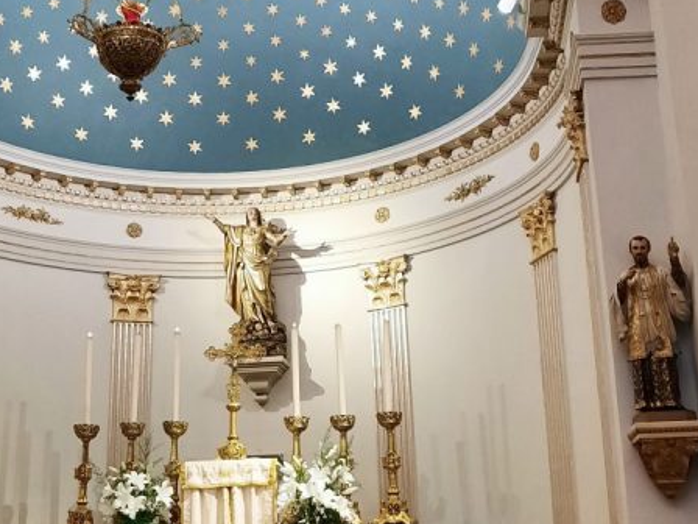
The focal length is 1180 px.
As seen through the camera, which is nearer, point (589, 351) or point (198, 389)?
point (589, 351)

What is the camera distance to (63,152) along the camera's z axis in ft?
36.7

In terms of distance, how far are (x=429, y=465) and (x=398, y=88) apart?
3.51 m

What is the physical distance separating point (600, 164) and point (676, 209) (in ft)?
1.64

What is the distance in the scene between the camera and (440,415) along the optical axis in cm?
1032

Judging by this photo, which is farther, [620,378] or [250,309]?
[250,309]

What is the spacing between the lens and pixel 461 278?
34.3ft

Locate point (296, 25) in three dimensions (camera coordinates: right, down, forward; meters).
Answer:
(-0.50, -2.25, 11.17)

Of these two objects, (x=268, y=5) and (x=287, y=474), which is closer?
(x=287, y=474)

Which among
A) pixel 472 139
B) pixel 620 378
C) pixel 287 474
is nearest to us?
pixel 620 378

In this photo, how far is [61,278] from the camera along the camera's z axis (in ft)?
35.6

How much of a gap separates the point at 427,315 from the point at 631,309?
4.38 metres

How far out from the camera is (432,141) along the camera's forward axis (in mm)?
10859

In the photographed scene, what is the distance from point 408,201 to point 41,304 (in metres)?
3.52

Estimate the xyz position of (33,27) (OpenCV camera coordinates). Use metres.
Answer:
(-2.93, -2.18, 10.78)

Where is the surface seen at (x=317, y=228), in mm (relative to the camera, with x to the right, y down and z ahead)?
(-310, -324, 11355)

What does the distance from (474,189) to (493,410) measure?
6.31 ft

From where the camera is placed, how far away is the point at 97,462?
10.5 m

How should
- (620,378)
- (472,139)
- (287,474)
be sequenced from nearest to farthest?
(620,378) < (287,474) < (472,139)

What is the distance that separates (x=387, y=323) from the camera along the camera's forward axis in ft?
34.9

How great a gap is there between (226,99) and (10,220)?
2.40 metres

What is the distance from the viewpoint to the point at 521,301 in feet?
32.3

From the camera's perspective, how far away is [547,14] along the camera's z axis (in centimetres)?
777
